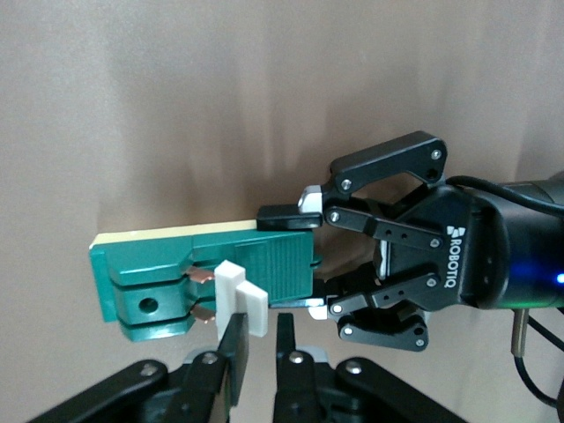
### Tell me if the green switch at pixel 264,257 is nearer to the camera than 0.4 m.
Yep.

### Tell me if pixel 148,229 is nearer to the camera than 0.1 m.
Nope.

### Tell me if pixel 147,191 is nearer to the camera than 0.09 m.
Nope.

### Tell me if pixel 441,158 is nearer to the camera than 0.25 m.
Yep.

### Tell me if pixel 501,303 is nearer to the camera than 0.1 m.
Nope.

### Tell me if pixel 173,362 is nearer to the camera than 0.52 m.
Yep.

